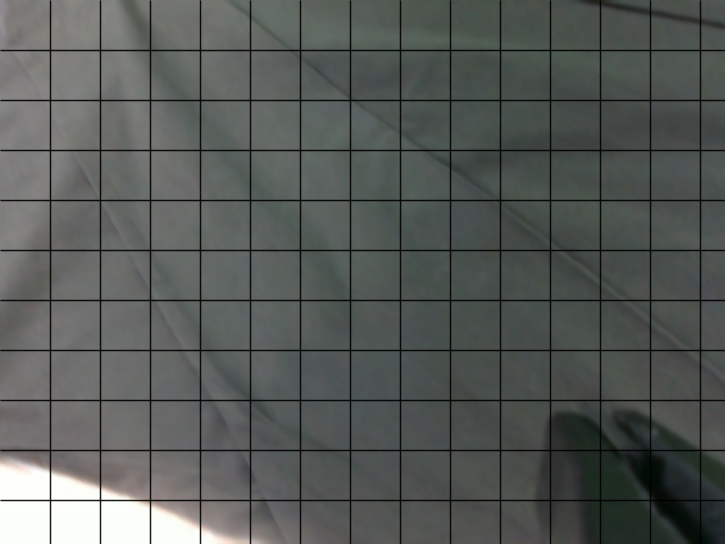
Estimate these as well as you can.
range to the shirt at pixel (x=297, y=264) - 38.0 cm.
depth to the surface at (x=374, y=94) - 41.5 cm.
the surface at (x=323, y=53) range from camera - 43.2 cm.
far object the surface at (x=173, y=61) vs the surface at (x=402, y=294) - The surface at (x=173, y=61).
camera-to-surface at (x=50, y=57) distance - 47.1 cm.
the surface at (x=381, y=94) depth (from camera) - 41.4 cm.
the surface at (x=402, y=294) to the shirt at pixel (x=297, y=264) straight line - 6.2 cm.
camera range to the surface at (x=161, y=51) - 45.6 cm.
